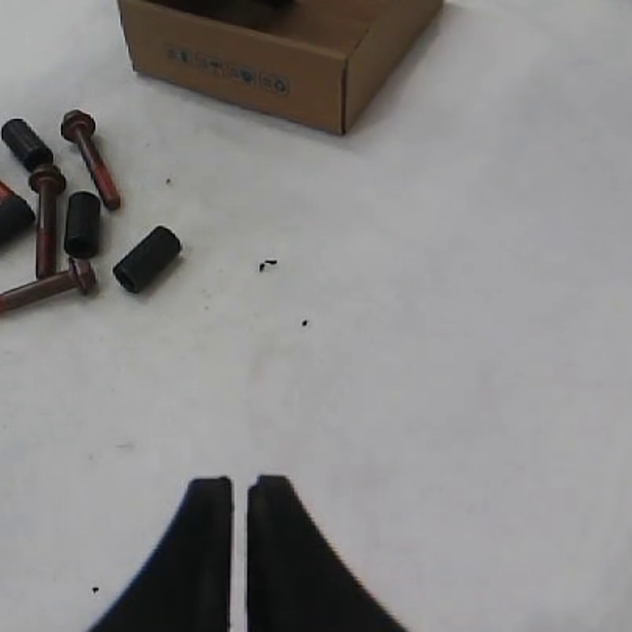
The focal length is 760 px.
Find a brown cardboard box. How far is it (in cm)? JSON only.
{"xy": [308, 61], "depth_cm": 40.4}
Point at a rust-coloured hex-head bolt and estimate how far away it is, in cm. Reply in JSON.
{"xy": [79, 124], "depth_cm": 43.9}
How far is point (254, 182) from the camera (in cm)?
41.4
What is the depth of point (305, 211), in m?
0.40
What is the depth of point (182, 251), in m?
0.39
